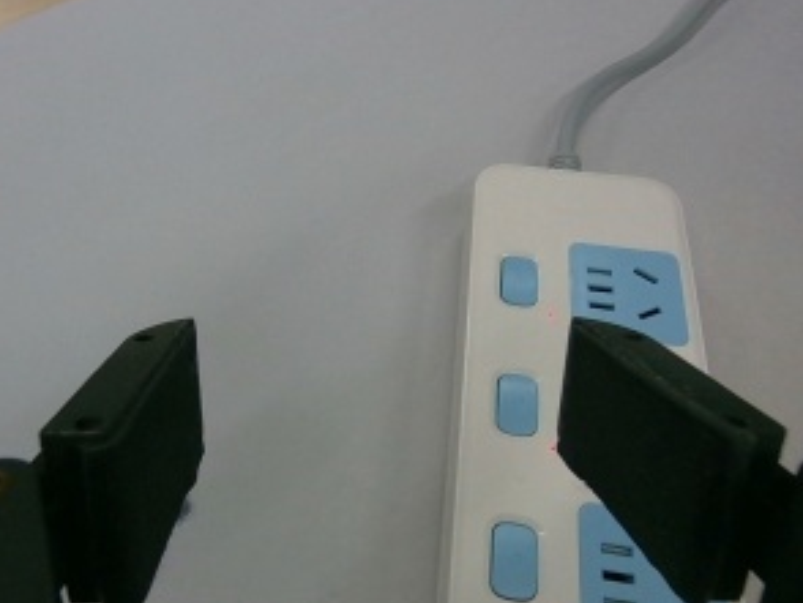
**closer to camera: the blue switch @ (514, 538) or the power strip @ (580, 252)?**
blue switch

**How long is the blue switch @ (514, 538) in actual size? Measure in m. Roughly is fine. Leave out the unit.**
0.02

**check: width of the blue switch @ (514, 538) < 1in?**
Yep.

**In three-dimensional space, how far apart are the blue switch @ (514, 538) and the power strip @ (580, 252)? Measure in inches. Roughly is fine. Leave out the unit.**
4

